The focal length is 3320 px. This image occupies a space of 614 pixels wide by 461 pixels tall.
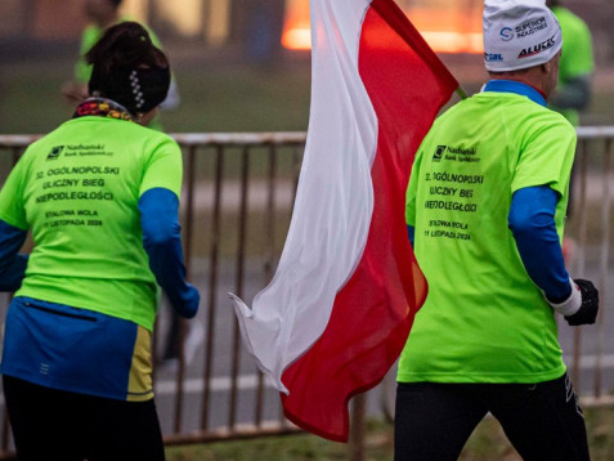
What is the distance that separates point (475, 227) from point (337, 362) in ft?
2.08

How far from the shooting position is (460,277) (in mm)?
9249

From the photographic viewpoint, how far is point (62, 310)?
9069 millimetres

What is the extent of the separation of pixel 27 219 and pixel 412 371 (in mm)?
1173

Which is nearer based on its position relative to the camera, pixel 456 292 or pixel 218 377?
pixel 456 292

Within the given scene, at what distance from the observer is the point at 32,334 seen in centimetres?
908

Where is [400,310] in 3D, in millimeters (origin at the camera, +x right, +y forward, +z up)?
(266, 9378, -228)

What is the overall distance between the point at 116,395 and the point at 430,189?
1.11 m

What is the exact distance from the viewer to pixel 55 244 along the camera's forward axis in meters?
9.20

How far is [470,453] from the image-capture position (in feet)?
50.5

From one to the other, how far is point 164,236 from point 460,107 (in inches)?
40.3

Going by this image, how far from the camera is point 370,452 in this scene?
15.4 meters

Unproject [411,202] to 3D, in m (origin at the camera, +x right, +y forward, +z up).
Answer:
(0.31, 9.77, 0.08)

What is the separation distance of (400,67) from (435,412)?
1.22m

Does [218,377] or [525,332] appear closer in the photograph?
[525,332]

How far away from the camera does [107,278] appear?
9.12 meters

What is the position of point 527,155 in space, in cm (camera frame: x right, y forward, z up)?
(60, 903, 21)

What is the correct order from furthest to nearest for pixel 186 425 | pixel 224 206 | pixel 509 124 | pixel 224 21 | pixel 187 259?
pixel 224 21, pixel 224 206, pixel 186 425, pixel 187 259, pixel 509 124

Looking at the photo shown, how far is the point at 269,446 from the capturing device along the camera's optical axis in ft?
51.2

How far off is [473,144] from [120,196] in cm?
99

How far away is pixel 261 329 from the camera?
954cm

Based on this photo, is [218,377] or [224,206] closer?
[218,377]

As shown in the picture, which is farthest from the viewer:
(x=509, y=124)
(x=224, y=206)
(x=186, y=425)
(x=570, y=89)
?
(x=224, y=206)
